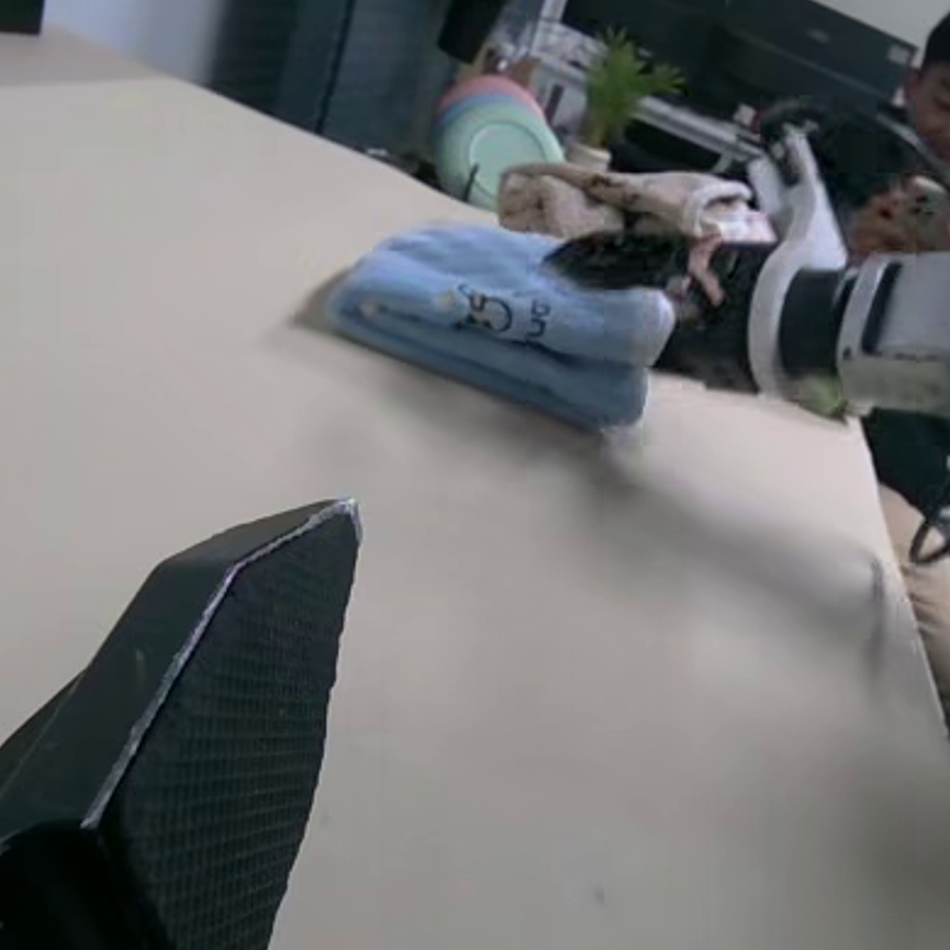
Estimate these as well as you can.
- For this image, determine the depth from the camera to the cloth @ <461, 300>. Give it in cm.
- 46.2 cm
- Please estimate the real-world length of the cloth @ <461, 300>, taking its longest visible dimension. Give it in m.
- 0.154 m
